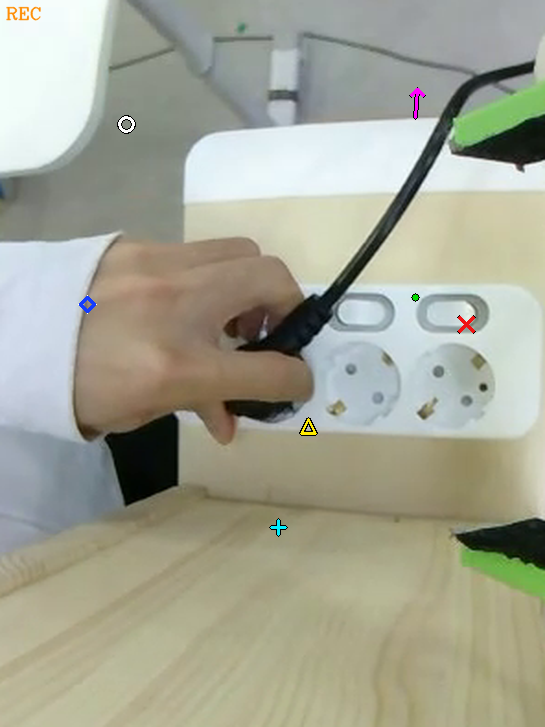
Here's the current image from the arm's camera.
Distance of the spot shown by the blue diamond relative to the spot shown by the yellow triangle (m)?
0.118 m.
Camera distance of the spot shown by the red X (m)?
0.285 m.
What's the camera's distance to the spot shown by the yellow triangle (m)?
0.310 m.
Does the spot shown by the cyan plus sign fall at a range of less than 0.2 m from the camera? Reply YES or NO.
NO.
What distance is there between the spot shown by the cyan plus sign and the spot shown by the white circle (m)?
1.320 m.
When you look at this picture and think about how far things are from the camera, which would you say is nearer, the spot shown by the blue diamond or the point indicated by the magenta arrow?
The spot shown by the blue diamond.
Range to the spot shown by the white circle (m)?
1.421 m.
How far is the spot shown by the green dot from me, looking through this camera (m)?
0.292 m.
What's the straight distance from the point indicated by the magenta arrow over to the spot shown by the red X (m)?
1.108 m.
